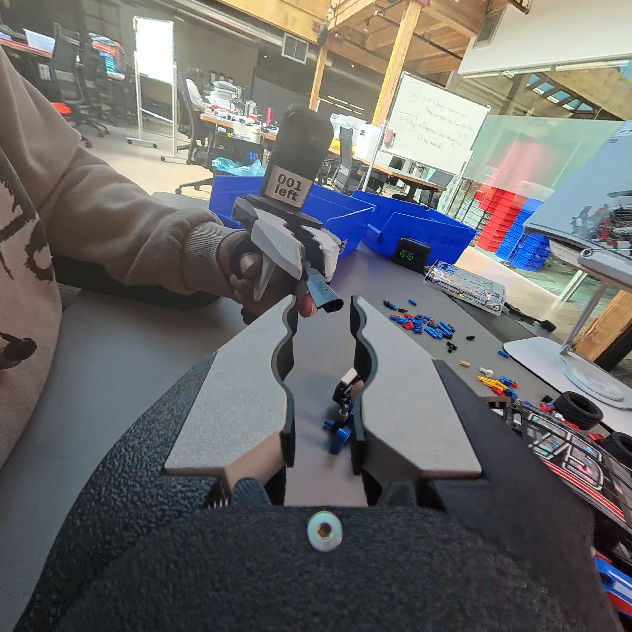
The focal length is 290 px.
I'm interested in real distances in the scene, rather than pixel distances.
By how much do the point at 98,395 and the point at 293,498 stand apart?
163mm

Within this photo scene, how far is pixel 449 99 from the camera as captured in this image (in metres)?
2.679

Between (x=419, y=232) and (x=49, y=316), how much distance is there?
68.4 centimetres

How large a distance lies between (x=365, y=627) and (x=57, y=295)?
0.328 meters

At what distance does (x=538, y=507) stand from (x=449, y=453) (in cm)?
1.7

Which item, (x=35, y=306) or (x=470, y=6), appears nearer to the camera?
(x=35, y=306)

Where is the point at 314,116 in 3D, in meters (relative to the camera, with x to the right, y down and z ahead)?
(0.000, -0.164, 0.250)

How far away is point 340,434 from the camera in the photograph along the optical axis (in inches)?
8.52

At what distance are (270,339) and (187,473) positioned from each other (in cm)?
4.8

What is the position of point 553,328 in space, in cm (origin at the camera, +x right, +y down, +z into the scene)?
(46.7, 2.7, 55.9)

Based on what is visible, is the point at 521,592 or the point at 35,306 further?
the point at 35,306

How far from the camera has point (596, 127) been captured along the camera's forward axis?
3427mm

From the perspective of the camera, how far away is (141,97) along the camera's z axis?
4.317 metres

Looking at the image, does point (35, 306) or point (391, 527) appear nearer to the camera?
point (391, 527)

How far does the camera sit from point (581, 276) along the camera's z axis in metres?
3.280

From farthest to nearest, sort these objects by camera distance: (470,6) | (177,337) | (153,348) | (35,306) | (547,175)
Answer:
(470,6)
(547,175)
(177,337)
(153,348)
(35,306)

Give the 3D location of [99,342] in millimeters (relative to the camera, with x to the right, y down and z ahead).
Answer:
(-192, 24, 269)

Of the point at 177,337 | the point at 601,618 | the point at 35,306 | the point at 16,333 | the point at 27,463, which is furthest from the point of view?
the point at 177,337

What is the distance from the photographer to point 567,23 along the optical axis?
3656mm

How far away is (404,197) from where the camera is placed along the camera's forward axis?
362.8 centimetres

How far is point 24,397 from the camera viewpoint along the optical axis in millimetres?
195

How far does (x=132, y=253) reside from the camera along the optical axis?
0.305 metres

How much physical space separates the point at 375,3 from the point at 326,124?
714.6 cm
